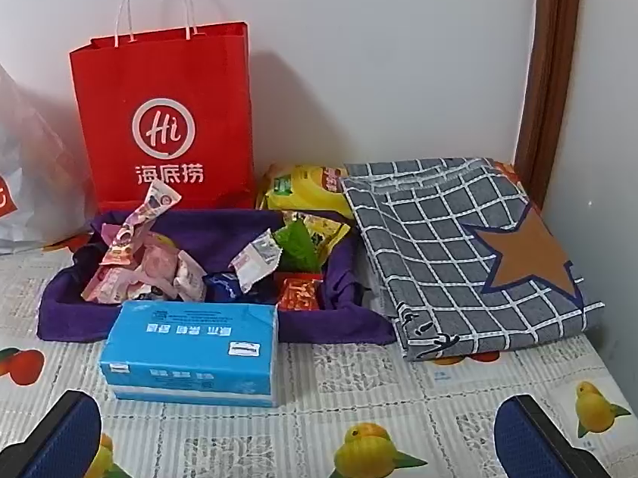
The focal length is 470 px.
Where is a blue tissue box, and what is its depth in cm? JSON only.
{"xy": [168, 350], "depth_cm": 39.0}
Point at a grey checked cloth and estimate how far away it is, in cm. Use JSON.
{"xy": [417, 210], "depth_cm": 63.4}
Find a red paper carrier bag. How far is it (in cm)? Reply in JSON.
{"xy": [164, 101], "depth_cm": 54.3}
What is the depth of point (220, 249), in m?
0.607
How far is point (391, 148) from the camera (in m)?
0.738
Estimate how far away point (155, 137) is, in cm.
57.3
